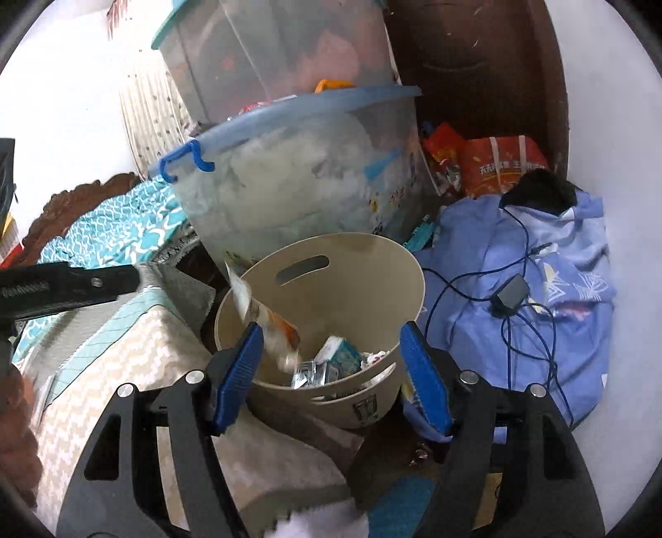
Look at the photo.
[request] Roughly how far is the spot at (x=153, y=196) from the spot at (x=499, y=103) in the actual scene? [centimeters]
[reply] Straight line: 178.6 cm.
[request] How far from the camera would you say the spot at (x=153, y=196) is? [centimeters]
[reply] It's 120.3 cm away.
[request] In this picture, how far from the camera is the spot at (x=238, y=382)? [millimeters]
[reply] About 81 mm from the camera.
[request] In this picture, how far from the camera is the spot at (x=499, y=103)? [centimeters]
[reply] The camera is 65.9 cm from the spot at (x=499, y=103).
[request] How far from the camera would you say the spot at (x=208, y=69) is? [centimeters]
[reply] It's roughly 30.0 cm from the lens.
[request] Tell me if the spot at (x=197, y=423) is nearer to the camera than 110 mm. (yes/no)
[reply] yes
